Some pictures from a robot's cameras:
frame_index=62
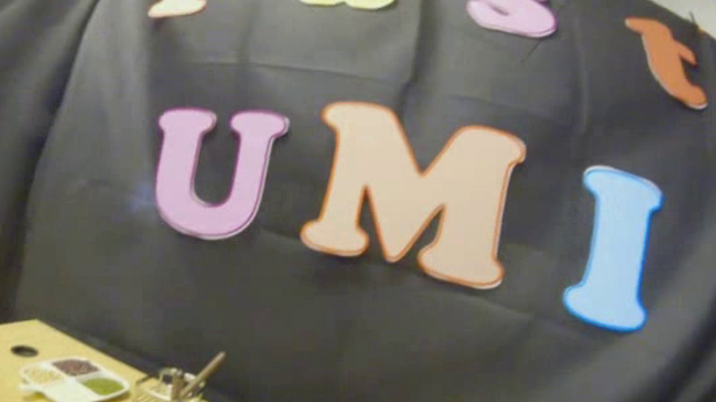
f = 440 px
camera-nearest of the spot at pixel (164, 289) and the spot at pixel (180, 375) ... spot at pixel (180, 375)
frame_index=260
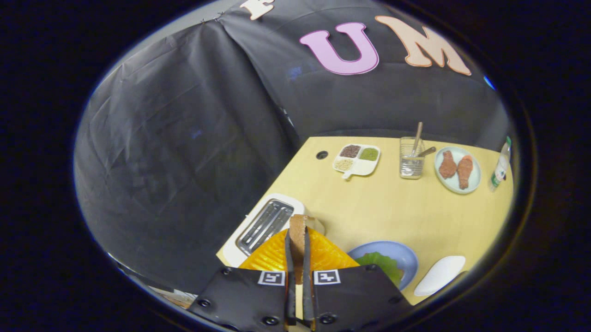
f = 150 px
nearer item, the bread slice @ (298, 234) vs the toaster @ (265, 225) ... bread slice
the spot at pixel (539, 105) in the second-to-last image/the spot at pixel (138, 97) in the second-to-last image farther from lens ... spot at pixel (138, 97) in the second-to-last image
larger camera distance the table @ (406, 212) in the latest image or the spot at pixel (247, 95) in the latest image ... spot at pixel (247, 95) in the latest image
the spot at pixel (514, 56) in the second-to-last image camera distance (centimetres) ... 81.7
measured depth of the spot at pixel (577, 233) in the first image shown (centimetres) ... 73.1
